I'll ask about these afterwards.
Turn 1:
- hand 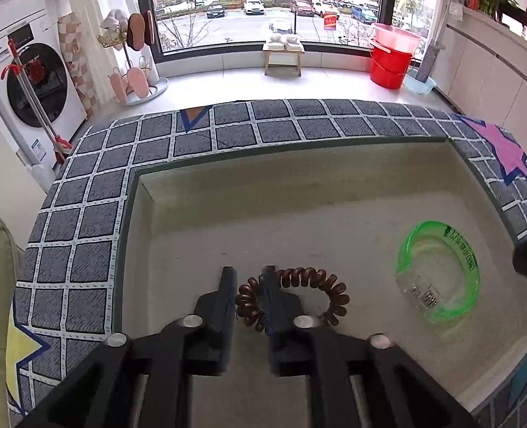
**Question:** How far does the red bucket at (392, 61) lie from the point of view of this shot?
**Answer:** 1286 millimeters.

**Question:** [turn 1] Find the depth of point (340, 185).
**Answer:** 190 millimeters.

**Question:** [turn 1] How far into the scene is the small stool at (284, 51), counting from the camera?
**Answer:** 1364 millimeters.

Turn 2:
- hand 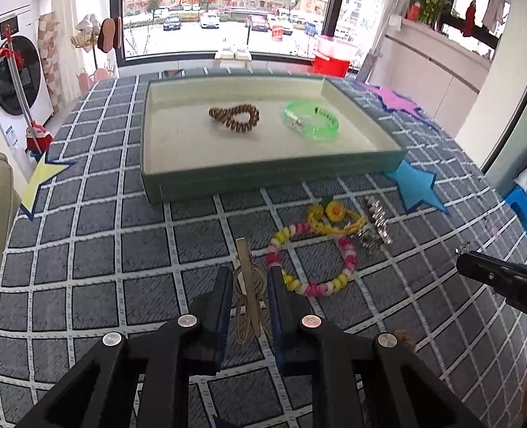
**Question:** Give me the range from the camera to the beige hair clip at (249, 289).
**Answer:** 133 millimeters.

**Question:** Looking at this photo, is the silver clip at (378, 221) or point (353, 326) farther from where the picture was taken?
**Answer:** The silver clip at (378, 221).

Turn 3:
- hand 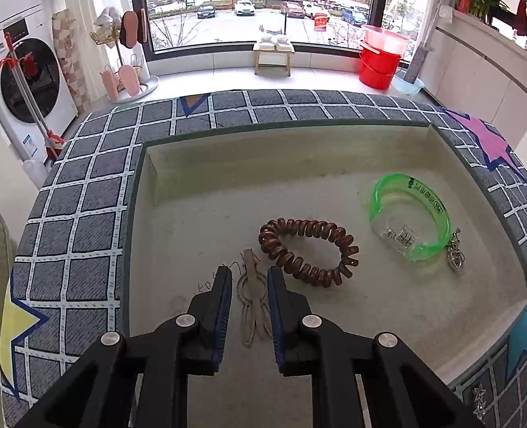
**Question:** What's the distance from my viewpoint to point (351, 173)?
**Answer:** 201 millimeters.

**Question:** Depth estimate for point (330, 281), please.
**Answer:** 136 millimeters.

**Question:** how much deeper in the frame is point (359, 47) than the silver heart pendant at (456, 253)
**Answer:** 1401 millimeters.

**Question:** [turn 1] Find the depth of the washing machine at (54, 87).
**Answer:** 879 millimeters.

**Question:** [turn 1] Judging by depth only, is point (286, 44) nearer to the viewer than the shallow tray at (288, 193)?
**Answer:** No.

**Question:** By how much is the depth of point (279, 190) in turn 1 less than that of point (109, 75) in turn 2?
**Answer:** 1069 millimeters.

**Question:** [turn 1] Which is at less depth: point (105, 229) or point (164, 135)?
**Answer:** Point (105, 229).

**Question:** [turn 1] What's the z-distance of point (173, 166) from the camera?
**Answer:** 166 millimeters.

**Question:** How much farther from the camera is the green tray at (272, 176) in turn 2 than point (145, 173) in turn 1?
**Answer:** 52 millimeters.

